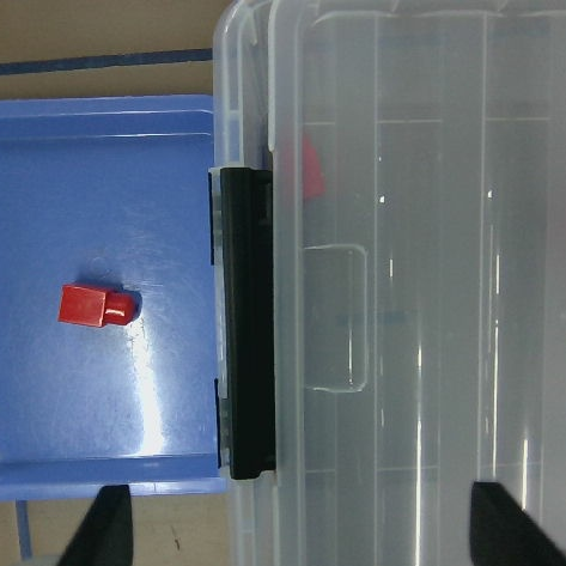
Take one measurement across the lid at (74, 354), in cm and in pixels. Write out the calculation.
True size: about 33.2 cm
Edges: (67, 101), (78, 495)
Size in pixels = sqrt((78 - 67)^2 + (495 - 101)^2) = 394 px
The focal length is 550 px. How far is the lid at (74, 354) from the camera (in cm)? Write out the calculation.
Distance = focal length * true size / size in pixels = 550 * 33.2 / 394 = 46.3 cm
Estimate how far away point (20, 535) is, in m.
0.498
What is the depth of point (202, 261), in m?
0.485
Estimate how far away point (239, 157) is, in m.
0.311
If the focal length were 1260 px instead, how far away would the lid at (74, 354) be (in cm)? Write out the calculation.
Distance = focal length * true size / size in pixels = 1260 * 33.2 / 394 = 106.2 cm
